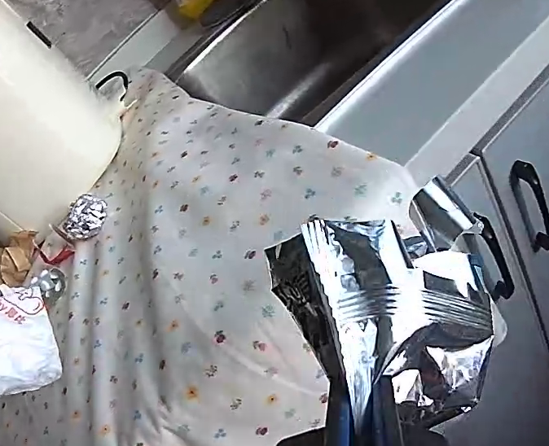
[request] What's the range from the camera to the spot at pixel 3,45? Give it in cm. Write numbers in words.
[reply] Forty-four centimetres.
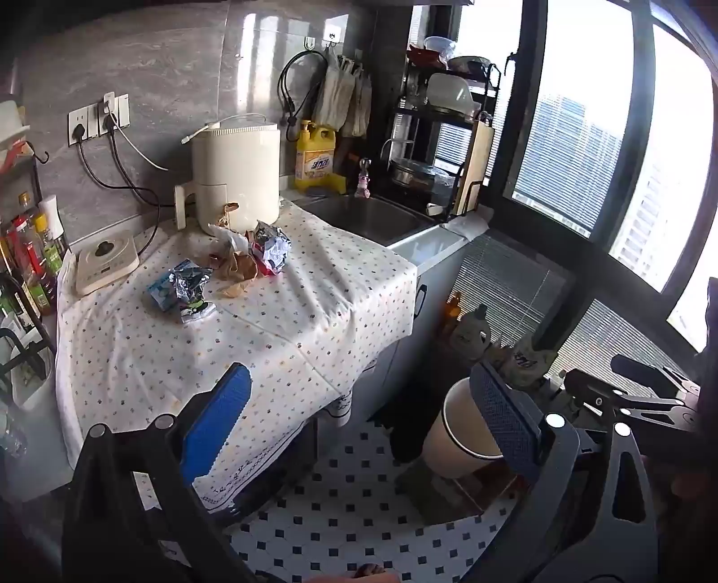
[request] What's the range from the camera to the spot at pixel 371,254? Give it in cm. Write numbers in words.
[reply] Fifty-nine centimetres.
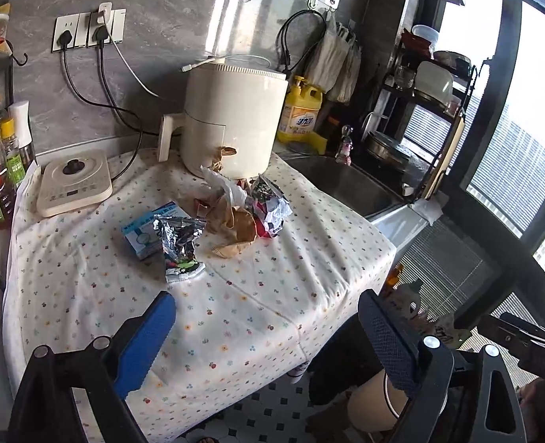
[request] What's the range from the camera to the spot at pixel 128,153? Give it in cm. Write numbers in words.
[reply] Fifty-two centimetres.
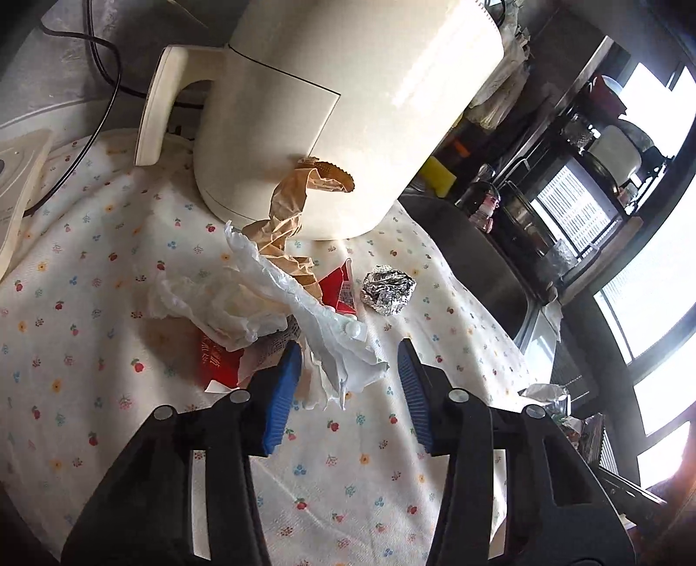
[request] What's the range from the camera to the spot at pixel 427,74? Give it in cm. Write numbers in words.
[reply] Thirteen centimetres.
